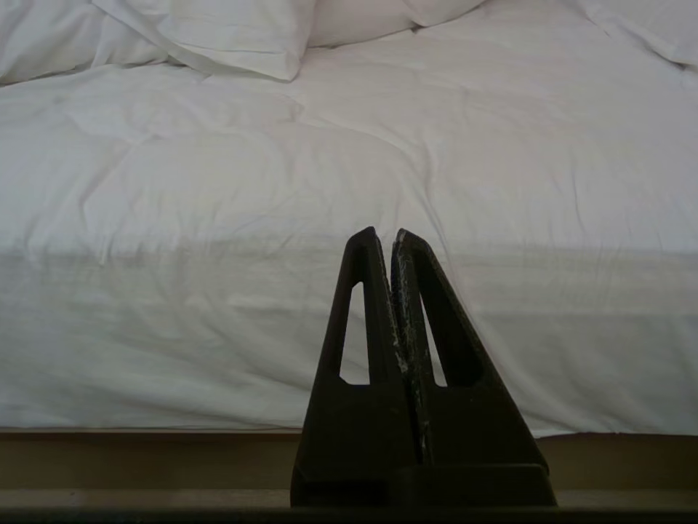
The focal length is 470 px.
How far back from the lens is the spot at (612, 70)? 63.3 cm
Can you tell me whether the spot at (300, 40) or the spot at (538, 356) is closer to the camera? The spot at (538, 356)
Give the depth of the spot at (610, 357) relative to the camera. 42.6 cm
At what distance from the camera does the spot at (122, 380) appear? 45.4 cm
